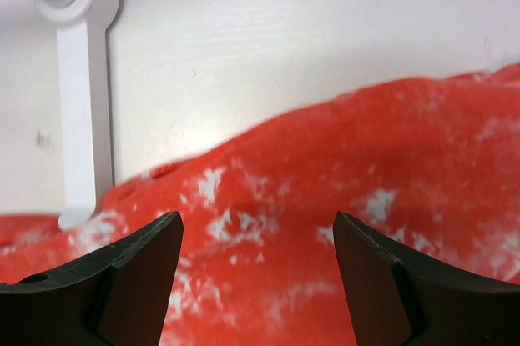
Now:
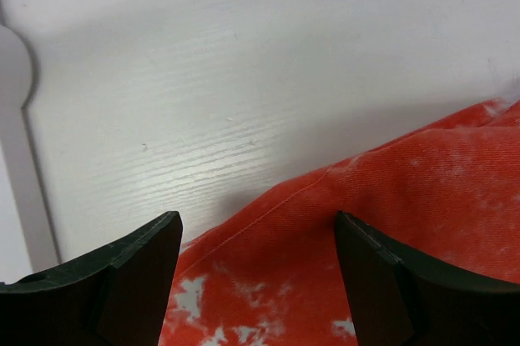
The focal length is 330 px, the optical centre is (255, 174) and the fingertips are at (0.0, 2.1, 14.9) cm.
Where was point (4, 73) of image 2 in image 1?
out of view
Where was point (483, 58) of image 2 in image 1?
[481, 37]
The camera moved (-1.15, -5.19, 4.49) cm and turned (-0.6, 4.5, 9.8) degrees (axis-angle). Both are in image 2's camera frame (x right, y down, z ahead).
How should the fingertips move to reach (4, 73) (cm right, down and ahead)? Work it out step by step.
Same point in image 1: out of view, so can't triangulate
Depth by eye ≈ 18.5 cm
Right of the camera ≈ -14.3 cm
Down from the camera ≈ -5.7 cm
From the fingertips = (right, down, depth) - fingertips = (-14.3, -5.7, 18.5) - (0.0, 2.1, 14.9) = (-14.3, -7.8, 3.6) cm
Is that point where the fingertips would close? no
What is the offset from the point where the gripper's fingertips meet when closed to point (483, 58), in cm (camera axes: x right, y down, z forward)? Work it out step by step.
Same point in image 1: (481, 37)
Lens distortion: small
Without the rotation = (481, 37) rotated by (0.6, -4.5, -9.8) degrees = (421, 6)
Parallax in x = 421 - 483 = -62 px
Pixels from centre = 421 - 255 = 166 px
Depth = (focal length × move right - pixels from centre × move ahead) / parallax = (330 × (-1.15) - 166 × 4.49) / (-62) = (-379.5 - 745.34) / (-62) = -1124.84 / (-62) = 18.1 cm
Right of the camera ≈ 12.7 cm
Down from the camera ≈ -6.5 cm
From the fingertips = (right, down, depth) - fingertips = (12.7, -6.5, 18.1) - (0.0, 2.1, 14.9) = (12.7, -8.6, 3.2) cm
Is that point where the fingertips would close? no
